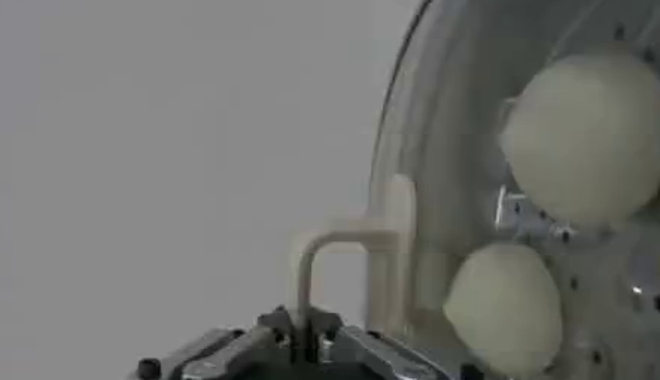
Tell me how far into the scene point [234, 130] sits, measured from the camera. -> 52.3 cm
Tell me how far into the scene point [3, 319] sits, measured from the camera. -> 51.3 cm
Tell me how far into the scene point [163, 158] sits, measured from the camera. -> 51.5 cm
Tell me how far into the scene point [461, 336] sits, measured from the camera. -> 29.8 cm
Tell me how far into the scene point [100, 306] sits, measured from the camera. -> 52.7 cm
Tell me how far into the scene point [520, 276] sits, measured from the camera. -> 28.3 cm
